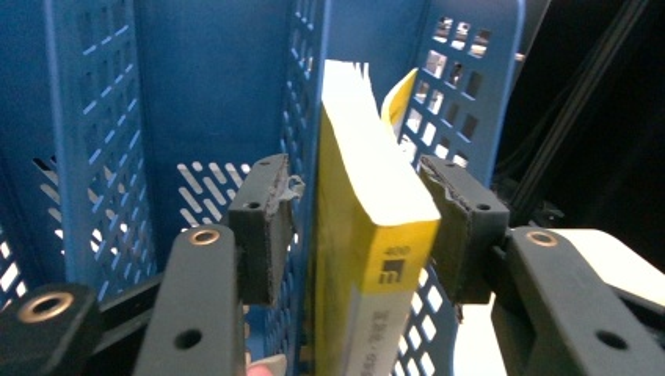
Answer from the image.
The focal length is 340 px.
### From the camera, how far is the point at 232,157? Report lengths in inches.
~9 in

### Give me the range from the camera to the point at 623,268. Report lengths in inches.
~18 in

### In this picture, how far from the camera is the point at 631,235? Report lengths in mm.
~1228 mm

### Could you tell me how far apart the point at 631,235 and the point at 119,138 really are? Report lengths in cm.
~161 cm

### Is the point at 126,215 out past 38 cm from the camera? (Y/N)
N

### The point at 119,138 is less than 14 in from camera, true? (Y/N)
Y

